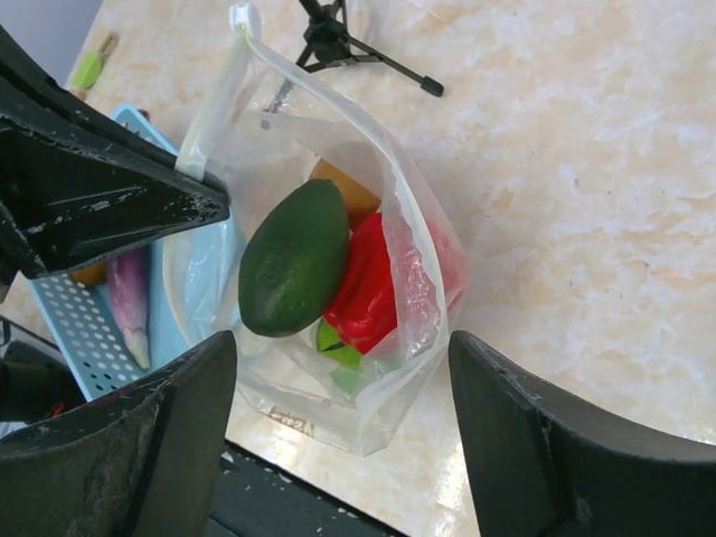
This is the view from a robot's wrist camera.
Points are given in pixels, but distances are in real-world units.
direct distance pixel (246, 225)–pixel (53, 237):
3 inches
proximity winner pixel (53, 237) vs pixel (34, 370):
pixel (53, 237)
pixel (27, 365) depth estimate:
20 inches
measured depth of pixel (246, 225):
9 inches
pixel (7, 206) depth:
7 inches
